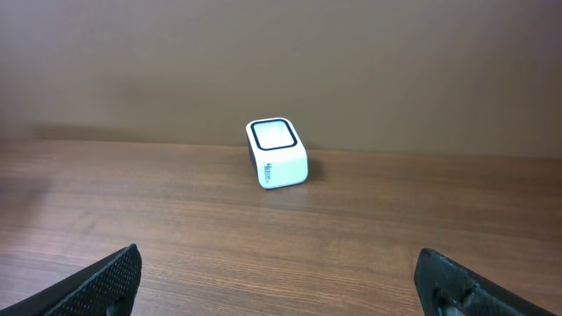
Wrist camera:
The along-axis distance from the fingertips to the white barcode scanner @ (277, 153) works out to 369 millimeters.
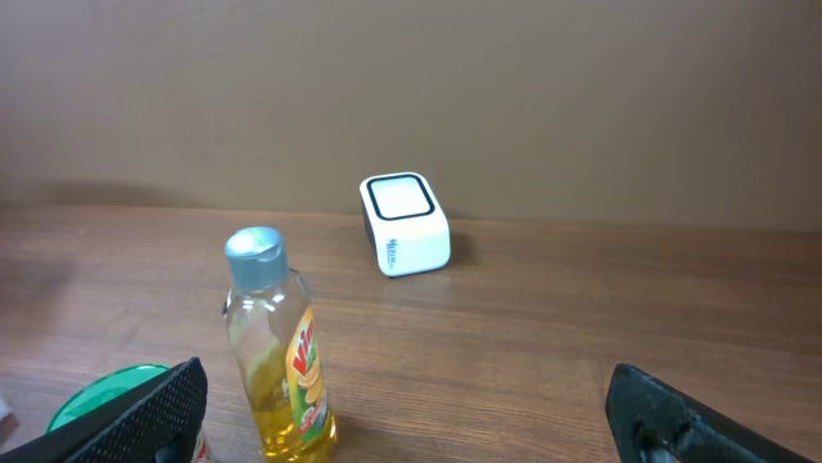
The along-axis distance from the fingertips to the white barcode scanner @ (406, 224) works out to 369 millimeters.
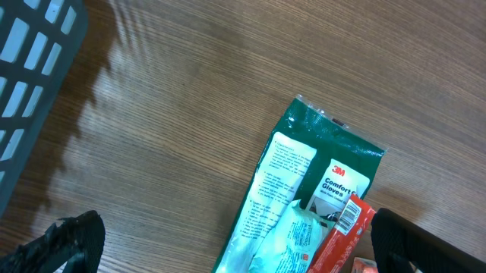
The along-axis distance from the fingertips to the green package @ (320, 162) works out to 161 millimeters.
